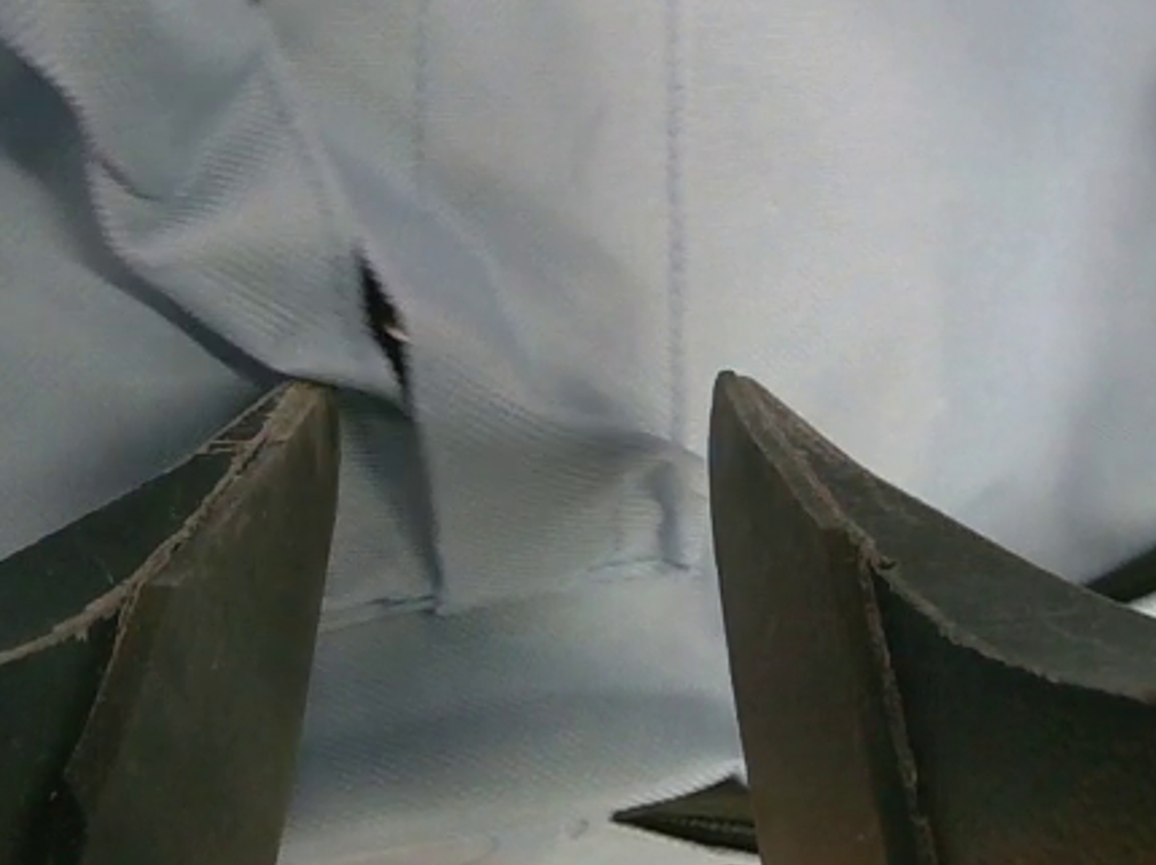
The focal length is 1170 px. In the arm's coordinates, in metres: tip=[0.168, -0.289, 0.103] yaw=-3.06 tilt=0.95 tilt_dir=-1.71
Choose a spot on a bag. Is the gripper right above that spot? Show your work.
Bag: at (490, 14)
Going straight down, the gripper lands at: (510, 393)
Offset right in the picture: about -0.002 m
Offset up in the picture: about 0.051 m
Picture right, in the arm's axes = (cos(yaw), sin(yaw)) = (cos(-3.06), sin(-3.06)) = (-0.997, -0.082)
Picture up, in the arm's axes = (-sin(yaw), cos(yaw)) = (0.082, -0.997)
Move = offset right * picture right + offset up * picture up = -0.002 * (-0.997, -0.082) + 0.051 * (0.082, -0.997) = (0.006, -0.051) m
New position = tip + move = (0.168, -0.289) + (0.006, -0.051) = (0.174, -0.340) m
Length of the move = sqrt(0.006^2 + (-0.051)^2) = 0.051 m
Lined up (within 0.02 m)? 0.051 >= 0.02, so no
